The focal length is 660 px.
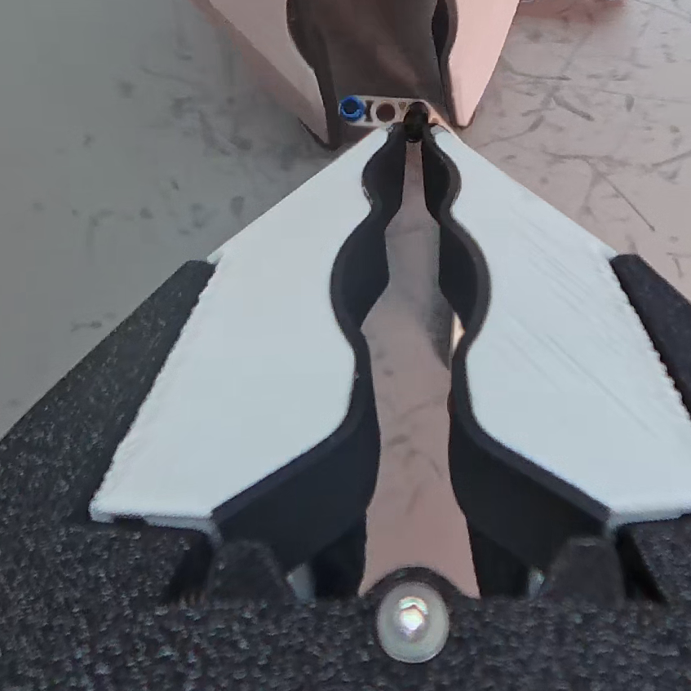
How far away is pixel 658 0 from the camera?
0.144m

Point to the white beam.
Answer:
(382,110)

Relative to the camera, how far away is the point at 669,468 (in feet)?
0.225

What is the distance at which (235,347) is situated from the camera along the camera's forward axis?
8.5cm

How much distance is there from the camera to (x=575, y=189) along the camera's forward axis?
0.160 m

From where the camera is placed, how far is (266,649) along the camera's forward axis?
5.8 centimetres

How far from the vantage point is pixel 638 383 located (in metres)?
0.076
